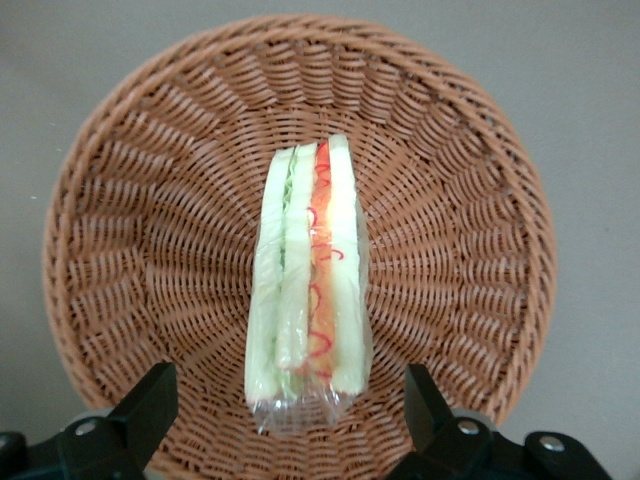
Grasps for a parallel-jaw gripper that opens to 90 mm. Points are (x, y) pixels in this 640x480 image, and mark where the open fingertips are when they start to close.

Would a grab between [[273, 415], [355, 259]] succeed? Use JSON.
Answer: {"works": false, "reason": "slips"}

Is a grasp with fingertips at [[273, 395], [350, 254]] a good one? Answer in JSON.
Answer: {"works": false, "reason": "slips"}

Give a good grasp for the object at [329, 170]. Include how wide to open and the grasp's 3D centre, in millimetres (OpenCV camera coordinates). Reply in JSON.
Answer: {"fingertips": [[232, 265], [387, 256]], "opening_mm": 72, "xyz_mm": [-6, 7, 179]}

